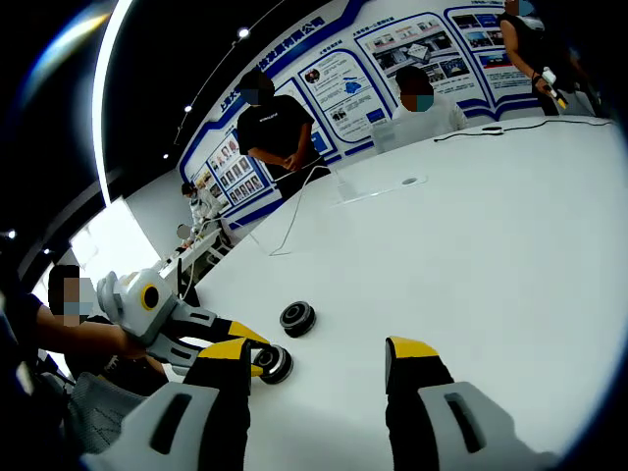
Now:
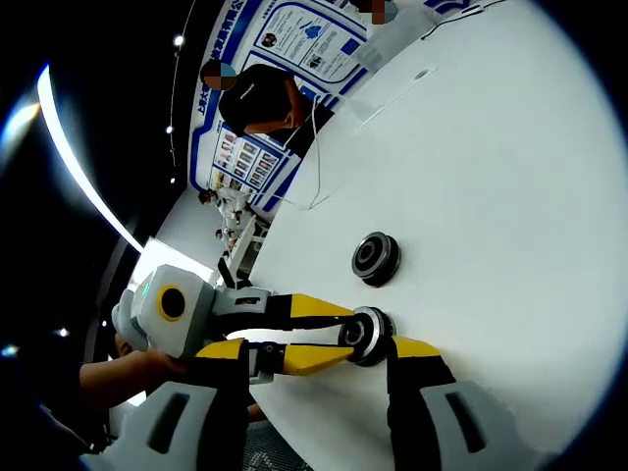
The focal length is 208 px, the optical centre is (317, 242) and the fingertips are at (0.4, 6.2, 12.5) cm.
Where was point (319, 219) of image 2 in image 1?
[273, 268]
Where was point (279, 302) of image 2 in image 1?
[221, 323]
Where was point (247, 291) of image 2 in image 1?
[201, 310]
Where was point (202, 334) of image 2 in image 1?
[160, 328]
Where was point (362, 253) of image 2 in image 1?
[289, 312]
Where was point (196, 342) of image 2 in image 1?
[154, 332]
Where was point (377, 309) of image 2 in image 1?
[285, 350]
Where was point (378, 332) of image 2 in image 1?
[279, 363]
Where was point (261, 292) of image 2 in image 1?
[211, 314]
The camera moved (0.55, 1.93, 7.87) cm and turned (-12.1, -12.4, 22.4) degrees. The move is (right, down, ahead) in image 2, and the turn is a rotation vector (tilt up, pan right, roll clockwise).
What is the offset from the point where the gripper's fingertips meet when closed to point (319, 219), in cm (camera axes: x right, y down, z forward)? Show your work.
In image 1: (273, 268)
Lens distortion: too large to triangulate
Estimated depth ≈ 36.7 cm
Right of the camera ≈ 0.3 cm
Down from the camera ≈ -4.2 cm
From the fingertips = (right, down, depth) − fingertips = (0.3, -4.2, 36.7) − (0.4, 6.2, 12.5) = (-0.1, -10.4, 24.2) cm
Would the fingertips close on that exact spot? no
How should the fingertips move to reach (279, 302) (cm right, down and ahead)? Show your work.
In image 1: (221, 323)
Lens distortion: too large to triangulate
Estimated depth ≈ 15.4 cm
Right of the camera ≈ -3.0 cm
Down from the camera ≈ 4.6 cm
From the fingertips = (right, down, depth) − fingertips = (-3.0, 4.6, 15.4) − (0.4, 6.2, 12.5) = (-3.4, -1.6, 2.9) cm
Would the fingertips close on that exact spot? no
